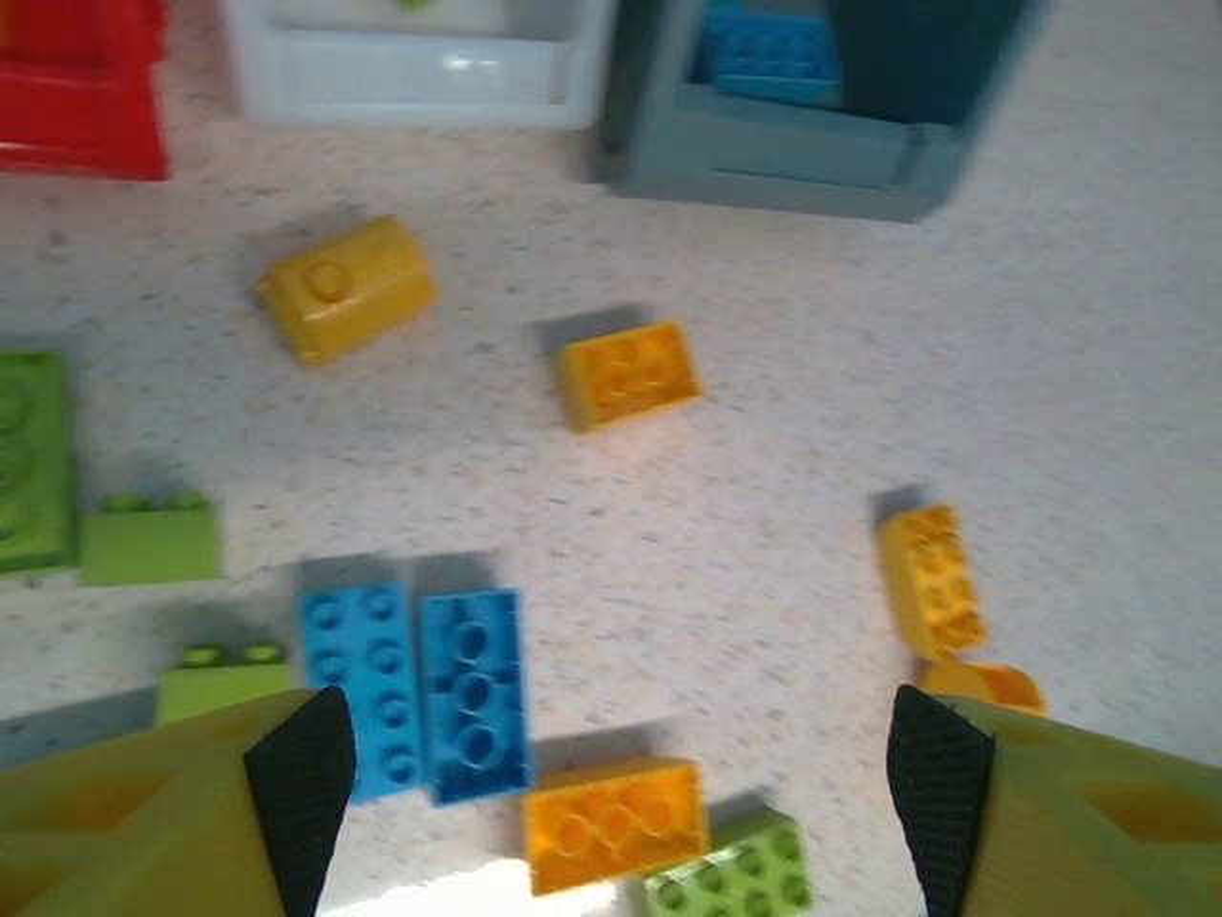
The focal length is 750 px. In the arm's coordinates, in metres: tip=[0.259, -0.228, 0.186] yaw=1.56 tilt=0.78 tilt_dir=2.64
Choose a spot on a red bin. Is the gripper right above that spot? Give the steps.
Red bin: at (77, 106)
Where the gripper would land: (413, 656)
Error right in the image ~ -0.101 m
Error up in the image ~ 0.146 m
Image right, in the arm's axes = (cos(yaw), sin(yaw)) = (cos(1.56), sin(1.56)) = (0.011, 1.000)
Image up, in the arm's axes = (-sin(yaw), cos(yaw)) = (-1.000, 0.011)
Move = error right * image right + error up * image up = -0.101 * (0.011, 1.000) + 0.146 * (-1.000, 0.011) = (-0.147, -0.099) m
Goal = tip + move = (0.259, -0.228) + (-0.147, -0.099) = (0.112, -0.327) m
Distance to move = sqrt((-0.147)**2 + (-0.099)**2) = 0.177 m
Lined up (within 0.02 m)? 0.177 >= 0.02, so no
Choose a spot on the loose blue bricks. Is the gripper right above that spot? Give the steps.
Loose blue bricks: at (474, 694)
Where the gripper would land: (413, 656)
Error right in the image ~ 0.020 m
Error up in the image ~ -0.012 m
Image right, in the arm's axes = (cos(yaw), sin(yaw)) = (cos(1.56), sin(1.56)) = (0.011, 1.000)
Image up, in the arm's axes = (-sin(yaw), cos(yaw)) = (-1.000, 0.011)
Move = error right * image right + error up * image up = 0.020 * (0.011, 1.000) + (-0.012) * (-1.000, 0.011) = (0.012, 0.020) m
Goal = tip + move = (0.259, -0.228) + (0.012, 0.020) = (0.271, -0.208) m
Distance to move = sqrt(0.012**2 + 0.020**2) = 0.023 m
Lined up (within 0.02 m)? 0.023 >= 0.02, so no
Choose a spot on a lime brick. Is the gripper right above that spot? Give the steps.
Lime brick: at (730, 877)
Where the gripper would land: (413, 656)
Error right in the image ~ 0.113 m
Error up in the image ~ -0.078 m
Image right, in the arm's axes = (cos(yaw), sin(yaw)) = (cos(1.56), sin(1.56)) = (0.011, 1.000)
Image up, in the arm's axes = (-sin(yaw), cos(yaw)) = (-1.000, 0.011)
Move = error right * image right + error up * image up = 0.113 * (0.011, 1.000) + (-0.078) * (-1.000, 0.011) = (0.079, 0.112) m
Goal = tip + move = (0.259, -0.228) + (0.079, 0.112) = (0.338, -0.116) m
Distance to move = sqrt(0.079**2 + 0.112**2) = 0.137 m
Lined up (within 0.02 m)? 0.137 >= 0.02, so no
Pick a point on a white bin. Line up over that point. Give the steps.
White bin: at (411, 73)
Where the gripper would land: (413, 656)
Error right in the image ~ -0.015 m
Error up in the image ~ 0.184 m
Image right, in the arm's axes = (cos(yaw), sin(yaw)) = (cos(1.56), sin(1.56)) = (0.011, 1.000)
Image up, in the arm's axes = (-sin(yaw), cos(yaw)) = (-1.000, 0.011)
Move = error right * image right + error up * image up = -0.015 * (0.011, 1.000) + 0.184 * (-1.000, 0.011) = (-0.184, -0.013) m
Goal = tip + move = (0.259, -0.228) + (-0.184, -0.013) = (0.075, -0.241) m
Distance to move = sqrt((-0.184)**2 + (-0.013)**2) = 0.184 m
Already lined up (within 0.02 m)? 0.184 >= 0.02, so no
